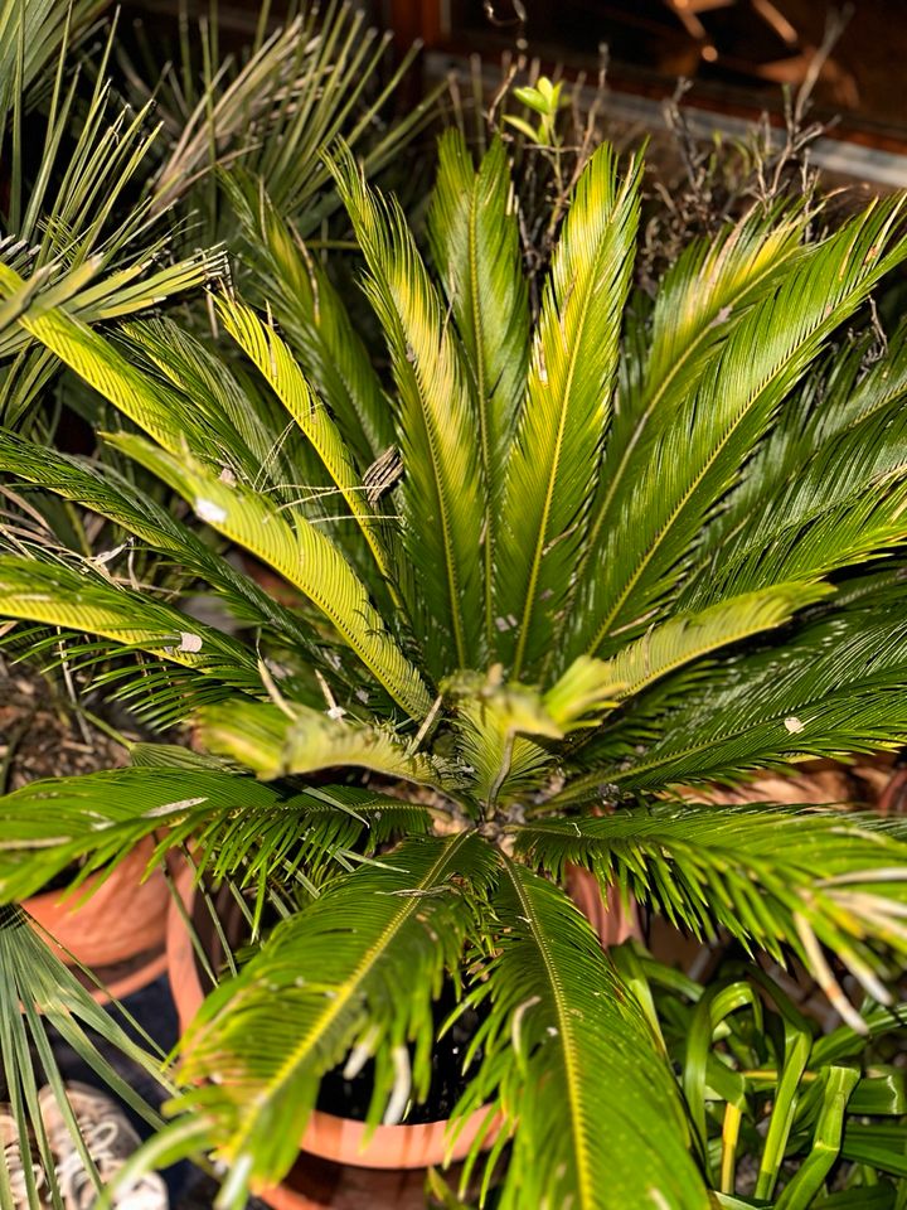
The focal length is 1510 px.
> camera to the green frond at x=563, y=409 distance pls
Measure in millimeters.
1291 mm
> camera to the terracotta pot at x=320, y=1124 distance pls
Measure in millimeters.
1296 mm
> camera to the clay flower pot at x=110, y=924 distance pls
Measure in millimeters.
1542 mm
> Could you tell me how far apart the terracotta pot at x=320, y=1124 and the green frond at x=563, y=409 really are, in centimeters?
65 cm
